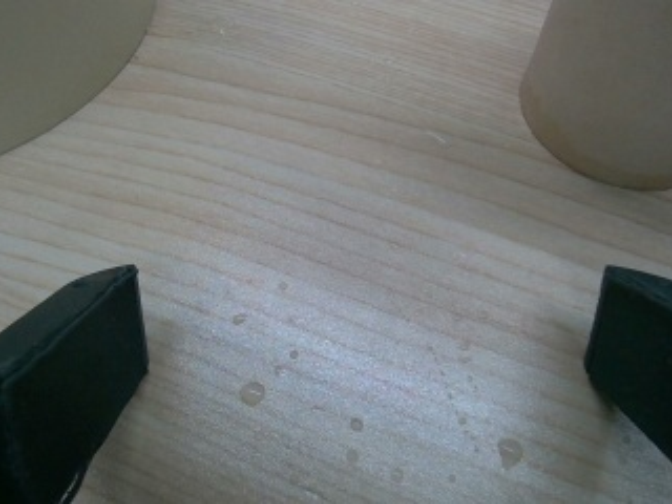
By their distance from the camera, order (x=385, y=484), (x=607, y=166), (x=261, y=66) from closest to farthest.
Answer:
1. (x=385, y=484)
2. (x=607, y=166)
3. (x=261, y=66)

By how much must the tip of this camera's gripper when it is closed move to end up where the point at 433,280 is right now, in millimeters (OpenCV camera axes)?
(17, 0, -5)

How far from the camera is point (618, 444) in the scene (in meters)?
0.094

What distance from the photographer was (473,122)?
128mm

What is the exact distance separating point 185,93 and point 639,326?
0.123m

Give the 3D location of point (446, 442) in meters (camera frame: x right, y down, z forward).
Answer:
(0.022, 0.039, 0.093)

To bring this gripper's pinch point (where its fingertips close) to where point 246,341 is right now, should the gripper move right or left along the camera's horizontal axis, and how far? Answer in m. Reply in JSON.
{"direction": "left", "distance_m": 0.026}

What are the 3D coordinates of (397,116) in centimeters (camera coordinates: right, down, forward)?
(1.7, -3.8, 12.8)

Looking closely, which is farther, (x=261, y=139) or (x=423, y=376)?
(x=261, y=139)

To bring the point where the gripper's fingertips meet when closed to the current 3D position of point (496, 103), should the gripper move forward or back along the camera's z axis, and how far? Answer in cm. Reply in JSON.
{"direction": "forward", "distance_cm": 1.8}

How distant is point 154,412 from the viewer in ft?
0.310

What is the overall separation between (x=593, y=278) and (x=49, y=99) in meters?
0.145

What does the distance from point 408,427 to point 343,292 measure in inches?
1.26

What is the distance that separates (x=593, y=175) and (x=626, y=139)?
0.049 feet

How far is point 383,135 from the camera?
0.125m

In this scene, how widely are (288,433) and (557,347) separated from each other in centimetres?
6.1

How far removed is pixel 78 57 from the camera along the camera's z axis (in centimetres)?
12.0

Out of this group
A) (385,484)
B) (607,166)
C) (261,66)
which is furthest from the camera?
(261,66)

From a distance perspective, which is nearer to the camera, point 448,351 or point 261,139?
point 448,351

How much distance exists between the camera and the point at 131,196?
116 mm

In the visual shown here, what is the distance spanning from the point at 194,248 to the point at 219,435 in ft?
0.143

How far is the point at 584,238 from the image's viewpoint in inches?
4.42

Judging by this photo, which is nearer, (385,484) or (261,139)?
(385,484)

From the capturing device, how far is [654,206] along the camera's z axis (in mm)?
116

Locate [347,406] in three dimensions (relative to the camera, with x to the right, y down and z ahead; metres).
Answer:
(0.002, 0.032, 0.096)

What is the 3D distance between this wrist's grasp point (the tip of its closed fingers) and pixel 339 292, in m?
0.009

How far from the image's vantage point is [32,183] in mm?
118
